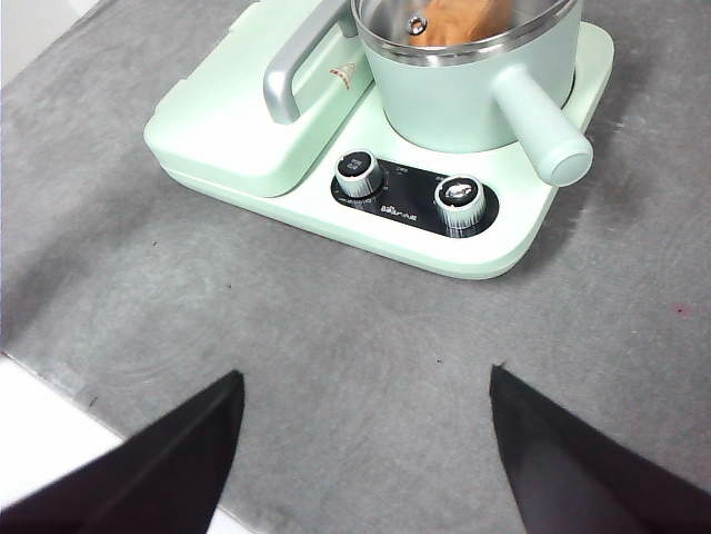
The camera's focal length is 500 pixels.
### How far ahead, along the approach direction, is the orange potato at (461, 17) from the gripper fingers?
26.9 cm.

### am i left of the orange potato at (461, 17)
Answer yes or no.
Yes.

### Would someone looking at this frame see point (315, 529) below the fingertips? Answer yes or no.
Yes.

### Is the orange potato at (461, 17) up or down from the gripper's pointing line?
Up.

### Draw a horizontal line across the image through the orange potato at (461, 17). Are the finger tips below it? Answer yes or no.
Yes.

